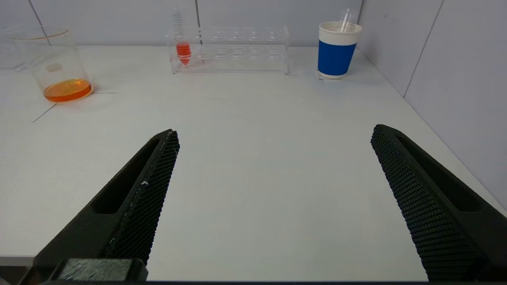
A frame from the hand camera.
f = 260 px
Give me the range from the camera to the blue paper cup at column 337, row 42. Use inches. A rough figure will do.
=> 18
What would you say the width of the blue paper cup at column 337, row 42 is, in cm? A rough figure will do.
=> 6
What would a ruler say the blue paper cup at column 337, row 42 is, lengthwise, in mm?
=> 112
